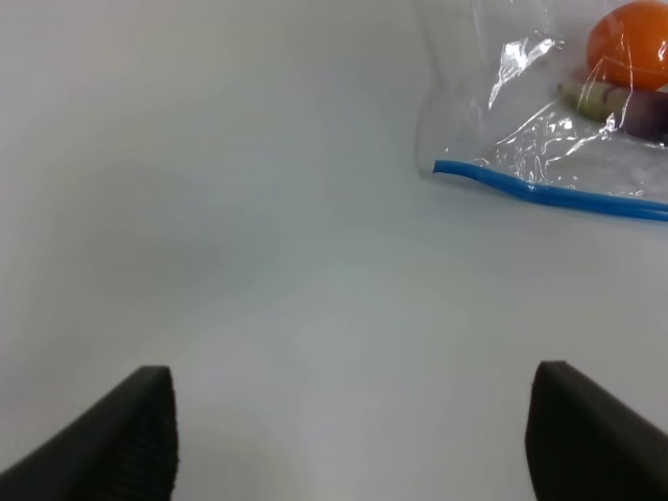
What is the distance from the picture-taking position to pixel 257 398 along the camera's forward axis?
404mm

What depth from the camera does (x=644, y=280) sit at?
480mm

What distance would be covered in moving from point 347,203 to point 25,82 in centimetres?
30.0

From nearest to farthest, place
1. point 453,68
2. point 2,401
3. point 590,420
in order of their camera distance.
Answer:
1. point 590,420
2. point 2,401
3. point 453,68

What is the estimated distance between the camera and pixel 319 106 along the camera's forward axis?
56.2 centimetres

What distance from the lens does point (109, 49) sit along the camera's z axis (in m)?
0.584

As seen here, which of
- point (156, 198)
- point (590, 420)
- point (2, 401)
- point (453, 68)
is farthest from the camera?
point (453, 68)

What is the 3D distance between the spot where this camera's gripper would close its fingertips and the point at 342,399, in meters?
0.291

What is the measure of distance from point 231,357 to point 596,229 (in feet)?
0.989

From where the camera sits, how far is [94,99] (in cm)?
54.5

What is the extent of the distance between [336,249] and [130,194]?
165 mm

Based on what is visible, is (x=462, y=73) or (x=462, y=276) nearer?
(x=462, y=276)

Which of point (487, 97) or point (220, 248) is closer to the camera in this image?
point (220, 248)

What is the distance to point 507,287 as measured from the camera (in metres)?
0.468

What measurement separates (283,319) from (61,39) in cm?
35.8

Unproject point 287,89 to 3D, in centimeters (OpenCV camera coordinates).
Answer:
(-4.7, -14.9, 57.2)

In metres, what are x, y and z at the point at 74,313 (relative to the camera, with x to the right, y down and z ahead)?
(-0.178, 0.040, 0.429)

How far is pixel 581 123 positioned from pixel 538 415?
507 millimetres

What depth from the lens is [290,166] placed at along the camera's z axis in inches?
20.46

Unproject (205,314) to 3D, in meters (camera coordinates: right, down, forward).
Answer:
(-0.092, 0.041, 0.435)

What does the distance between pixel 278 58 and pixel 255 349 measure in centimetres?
30.0

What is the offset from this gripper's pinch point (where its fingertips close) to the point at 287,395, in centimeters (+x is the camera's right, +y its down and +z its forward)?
(-3.7, 6.0, 28.3)

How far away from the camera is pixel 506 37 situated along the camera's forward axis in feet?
2.073

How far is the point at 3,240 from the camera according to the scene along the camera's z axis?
45.8 centimetres

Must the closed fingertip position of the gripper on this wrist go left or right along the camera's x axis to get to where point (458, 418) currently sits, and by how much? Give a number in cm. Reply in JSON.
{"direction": "right", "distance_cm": 7.3}

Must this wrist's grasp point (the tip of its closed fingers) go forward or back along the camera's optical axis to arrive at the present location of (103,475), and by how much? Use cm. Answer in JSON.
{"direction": "back", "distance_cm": 3.4}

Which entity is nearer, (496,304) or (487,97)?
(496,304)
